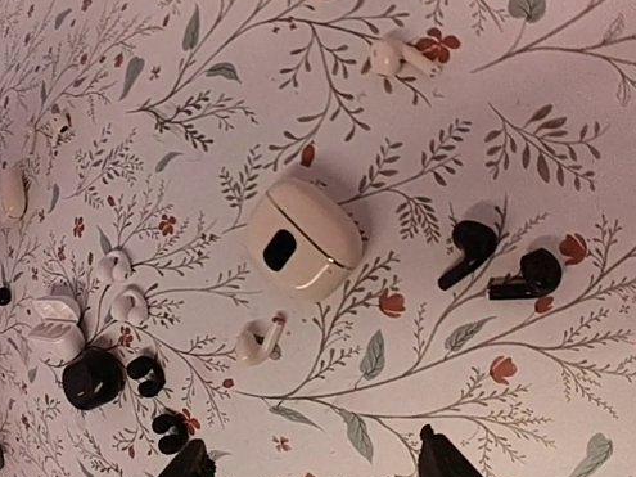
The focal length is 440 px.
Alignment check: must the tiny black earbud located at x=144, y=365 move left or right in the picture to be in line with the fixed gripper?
right

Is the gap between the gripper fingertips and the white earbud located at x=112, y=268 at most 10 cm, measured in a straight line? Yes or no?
no

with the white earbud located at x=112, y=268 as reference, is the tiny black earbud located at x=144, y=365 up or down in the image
down

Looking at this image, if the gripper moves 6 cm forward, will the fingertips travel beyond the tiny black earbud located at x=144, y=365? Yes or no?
no

